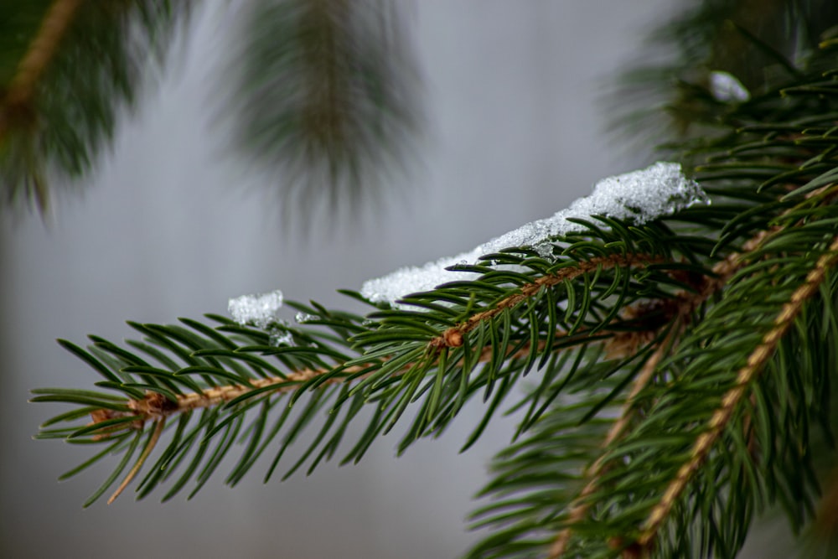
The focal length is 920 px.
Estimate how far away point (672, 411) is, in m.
0.22
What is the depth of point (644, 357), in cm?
26.2
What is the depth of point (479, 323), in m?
0.22
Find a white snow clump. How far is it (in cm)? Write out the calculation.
Position in the image: (604, 199)
Opposite edges: (363, 295), (690, 179)
Apparent size = √((690 - 363)² + (295 - 179)²) = 347 px
Physical size ≈ 9.4 cm
Distance = focal length × physical size / apparent size = 920 × 9.4 / 347 = 24.9 cm
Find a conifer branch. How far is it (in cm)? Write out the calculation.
Position in the image: (537, 286)
Opposite edges: (430, 343), (664, 259)
Apparent size = √((664 - 430)² + (343 - 259)²) = 249 px
Physical size ≈ 6.2 cm
Distance = focal length × physical size / apparent size = 920 × 6.2 / 249 = 22.9 cm
